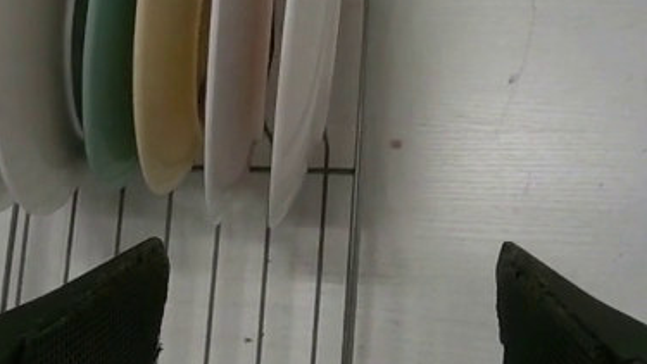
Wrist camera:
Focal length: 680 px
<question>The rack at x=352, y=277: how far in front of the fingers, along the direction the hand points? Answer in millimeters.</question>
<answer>113 mm</answer>
